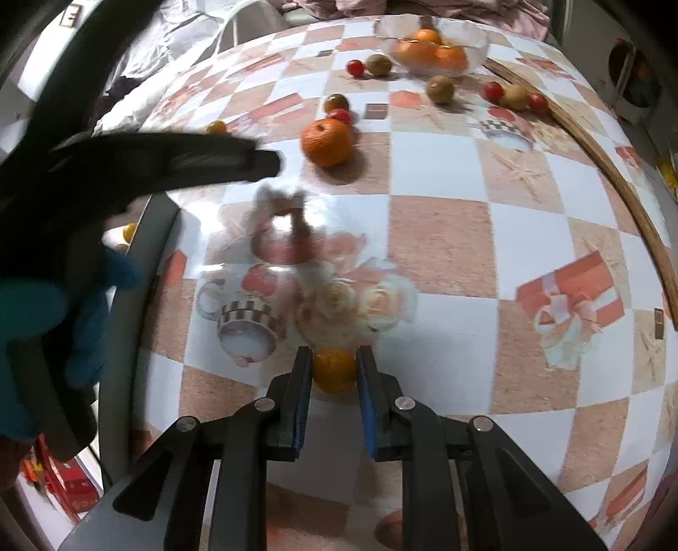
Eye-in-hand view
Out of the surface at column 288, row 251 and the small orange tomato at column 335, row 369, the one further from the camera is the surface at column 288, row 251.
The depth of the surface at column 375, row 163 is 16.7 cm.
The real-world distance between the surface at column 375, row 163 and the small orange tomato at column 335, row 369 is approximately 13.9 cm.
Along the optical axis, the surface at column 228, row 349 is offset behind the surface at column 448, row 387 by 3.6 cm.
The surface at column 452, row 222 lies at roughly 14.3 cm from the camera.
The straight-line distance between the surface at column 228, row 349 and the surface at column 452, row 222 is 16.1 cm.
